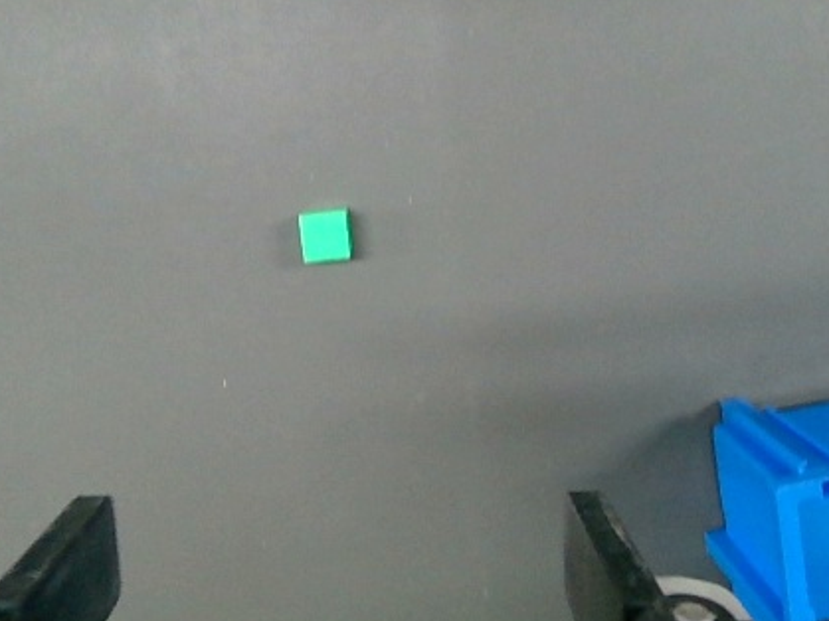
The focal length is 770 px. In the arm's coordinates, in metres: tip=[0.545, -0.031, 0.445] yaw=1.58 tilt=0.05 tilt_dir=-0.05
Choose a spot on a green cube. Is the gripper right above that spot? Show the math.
Green cube: at (323, 238)
Where the gripper would land: (381, 255)
Gap right in the image ≈ -0.045 m
Gap up in the image ≈ 0.015 m
Image right, in the arm's axes = (cos(yaw), sin(yaw)) = (cos(1.58), sin(1.58)) = (-0.009, 1.000)
Image up, in the arm's axes = (-sin(yaw), cos(yaw)) = (-1.000, -0.009)
Move = gap right · image right + gap up · image up = -0.045 · (-0.009, 1.000) + 0.015 · (-1.000, -0.009) = (-0.015, -0.045) m
Target = tip + move = (0.545, -0.031) + (-0.015, -0.045) = (0.530, -0.076) m
Length of the move = √((-0.015)² + (-0.045)²) = 0.047 m
Lined up (within 0.02 m)? 0.047 ≥ 0.02, so no
